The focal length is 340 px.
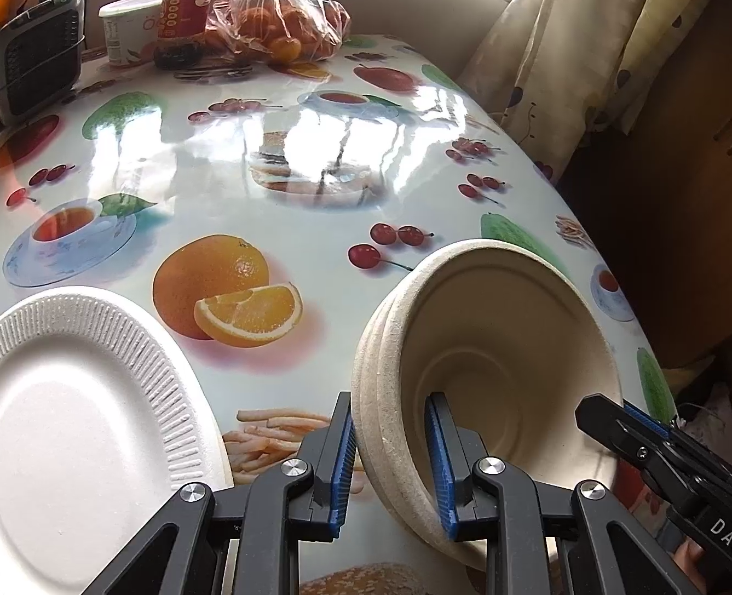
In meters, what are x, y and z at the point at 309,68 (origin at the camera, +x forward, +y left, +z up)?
(0.344, 0.074, 0.285)

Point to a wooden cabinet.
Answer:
[719, 169]

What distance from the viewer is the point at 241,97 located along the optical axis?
26.6cm

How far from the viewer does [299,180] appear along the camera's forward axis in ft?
0.73

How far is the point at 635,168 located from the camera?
66.4 cm

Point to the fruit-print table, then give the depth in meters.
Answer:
(303, 212), 0.207 meters

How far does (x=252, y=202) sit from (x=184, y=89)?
0.20 metres

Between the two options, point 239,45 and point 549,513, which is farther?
point 239,45

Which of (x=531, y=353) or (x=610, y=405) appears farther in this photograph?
(x=531, y=353)

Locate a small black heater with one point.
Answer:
(38, 56)

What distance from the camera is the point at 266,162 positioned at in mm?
223

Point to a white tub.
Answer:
(125, 29)

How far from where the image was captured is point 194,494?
0.214 ft

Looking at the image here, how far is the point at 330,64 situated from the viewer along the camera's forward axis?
36.8 cm

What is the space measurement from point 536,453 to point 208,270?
0.636 feet

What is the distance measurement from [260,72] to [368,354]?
0.36m

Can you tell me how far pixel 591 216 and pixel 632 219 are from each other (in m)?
0.13

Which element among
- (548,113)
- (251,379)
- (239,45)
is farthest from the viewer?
(548,113)

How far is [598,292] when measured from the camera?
26.4 cm

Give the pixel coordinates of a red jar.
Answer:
(183, 10)

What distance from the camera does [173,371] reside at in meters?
0.11

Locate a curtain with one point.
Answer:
(571,43)

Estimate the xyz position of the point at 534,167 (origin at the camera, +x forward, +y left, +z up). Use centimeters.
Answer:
(35.2, -20.2, 16.2)
